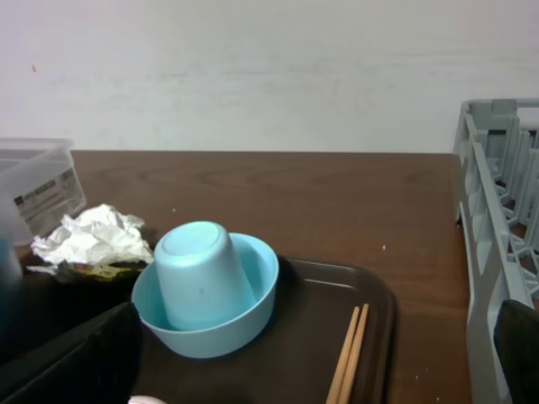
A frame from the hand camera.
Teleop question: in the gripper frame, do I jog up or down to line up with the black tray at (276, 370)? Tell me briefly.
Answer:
Move down.
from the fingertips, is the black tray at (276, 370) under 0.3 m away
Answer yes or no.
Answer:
yes
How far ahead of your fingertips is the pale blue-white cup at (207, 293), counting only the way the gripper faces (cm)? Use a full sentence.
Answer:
Measured along the approach axis, the fingertips are short of the pale blue-white cup at (207, 293) by 14.1 cm.
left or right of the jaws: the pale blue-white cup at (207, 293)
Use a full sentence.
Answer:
In this image, the pale blue-white cup at (207, 293) sits on the gripper's left.
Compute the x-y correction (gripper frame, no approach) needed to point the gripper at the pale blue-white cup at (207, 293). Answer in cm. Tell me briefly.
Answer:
It's 7.6 cm left and 10.1 cm down.
